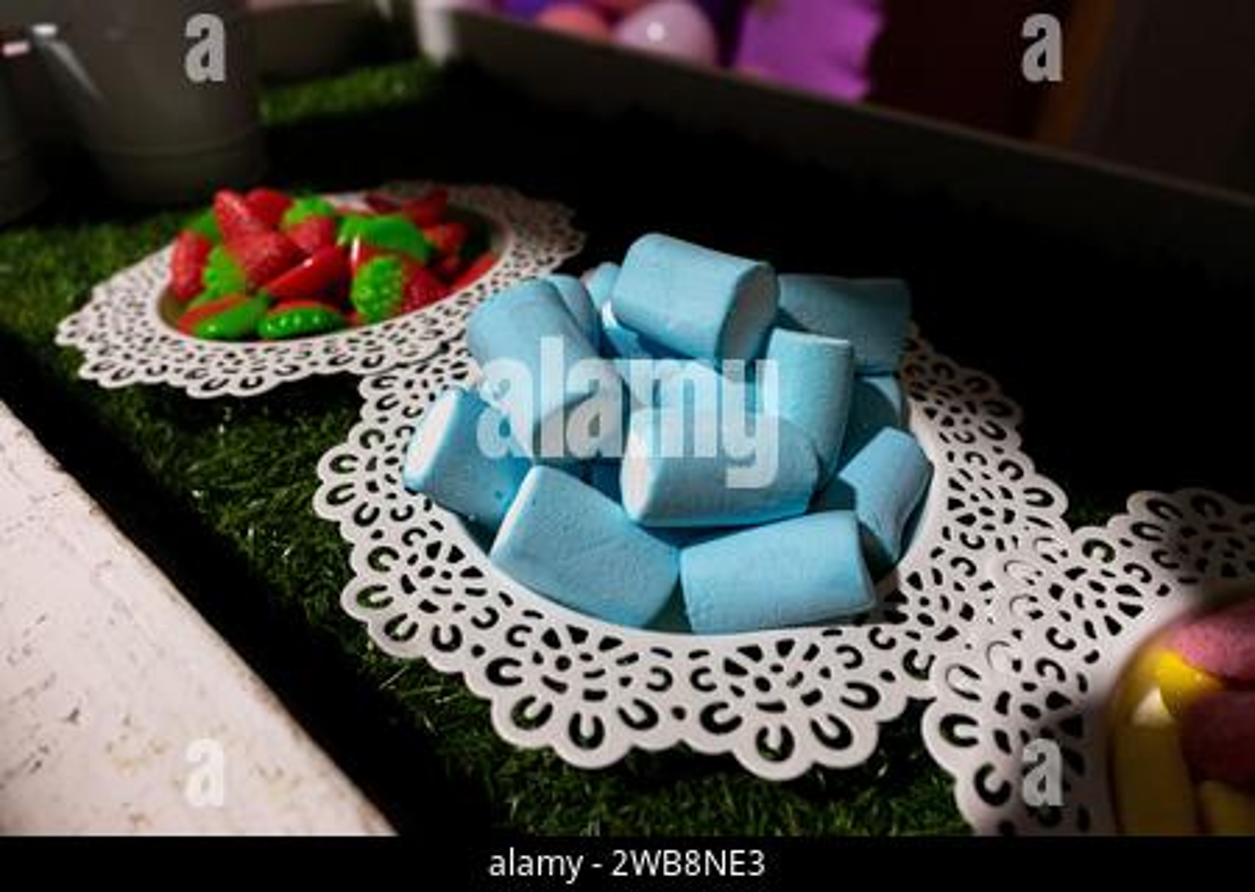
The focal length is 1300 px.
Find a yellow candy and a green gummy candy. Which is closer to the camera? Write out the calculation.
Yellow candy: pixel (1153, 781), depth ≈ 23.0 cm
Green gummy candy: pixel (389, 235), depth ≈ 40.5 cm
Depths: 23.0 < 40.5
Closer to the camera: yellow candy
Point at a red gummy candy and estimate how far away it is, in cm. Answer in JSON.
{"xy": [313, 277], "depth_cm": 39.4}
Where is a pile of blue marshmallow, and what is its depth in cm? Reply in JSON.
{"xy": [642, 458], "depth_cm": 26.4}
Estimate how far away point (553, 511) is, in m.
0.261
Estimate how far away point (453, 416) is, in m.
0.278
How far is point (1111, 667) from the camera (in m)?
0.246
